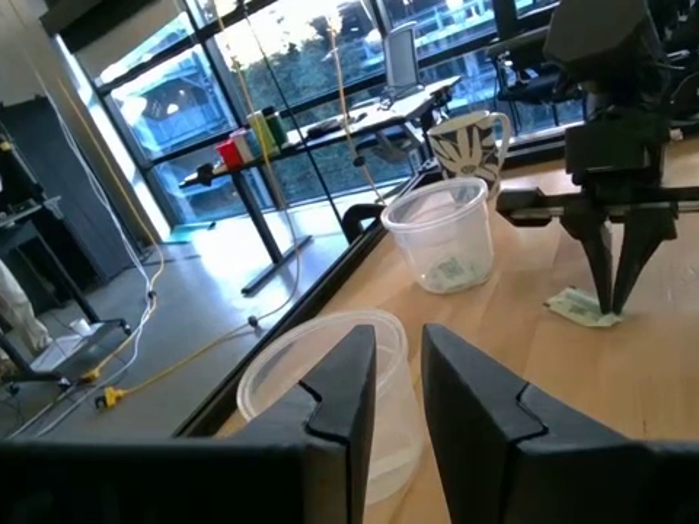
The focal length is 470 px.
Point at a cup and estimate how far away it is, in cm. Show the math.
Location: (471, 155)
Edges: (428, 138), (504, 157)
Apparent size = √((504 - 428)² + (157 - 138)²) = 78 px
Actual size ≈ 10.7 cm
Depth = focal length × actual size / apparent size = 470 × 10.7 / 78 = 64.5 cm
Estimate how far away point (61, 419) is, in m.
2.466
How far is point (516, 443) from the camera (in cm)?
5.8
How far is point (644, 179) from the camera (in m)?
0.342
